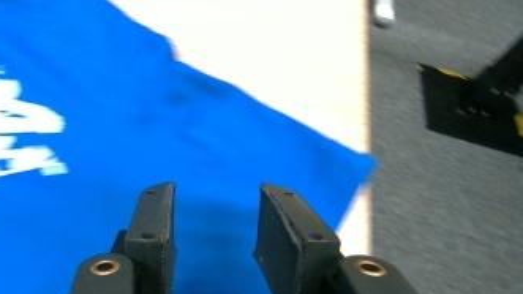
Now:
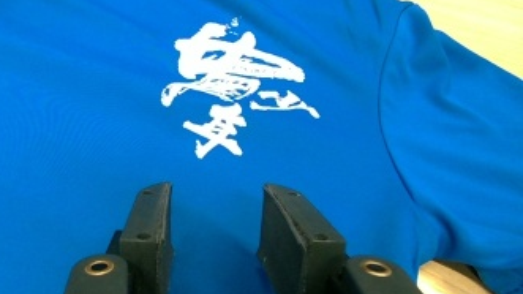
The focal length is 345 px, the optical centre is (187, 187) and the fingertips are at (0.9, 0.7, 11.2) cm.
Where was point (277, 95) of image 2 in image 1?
[24, 153]
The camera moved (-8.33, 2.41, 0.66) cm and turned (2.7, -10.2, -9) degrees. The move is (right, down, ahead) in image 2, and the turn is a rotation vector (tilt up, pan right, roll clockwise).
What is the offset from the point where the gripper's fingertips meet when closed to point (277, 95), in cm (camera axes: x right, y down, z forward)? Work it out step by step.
Same point in image 1: (24, 153)
Lens distortion: small
Without the rotation = (24, 153) rotated by (-2.7, 10.2, 9) degrees = (100, 152)
Shift in x = 100 - 277 = -177 px
Pixels from centre = 100 - 187 = -87 px
Depth = (focal length * move right - pixels from centre * move ahead) / shift = (345 * (-8.33) - (-87) * 0.66) / (-177) = (-2873.85 - (-57.42)) / (-177) = -2816.43 / (-177) = 15.9 cm
Right of the camera = (x - centre x) * depth / focal length = (277 - 187) * 15.9 / 345 = 4.1 cm
Down from the camera = (y - centre y) * depth / focal length = (95 - 187) * 15.9 / 345 = -4.2 cm
From the fingertips = (right, down, depth) - fingertips = (4.1, -4.2, 15.9) - (0.9, 0.7, 11.2) = (3.2, -4.9, 4.7) cm
Between the fingers? no
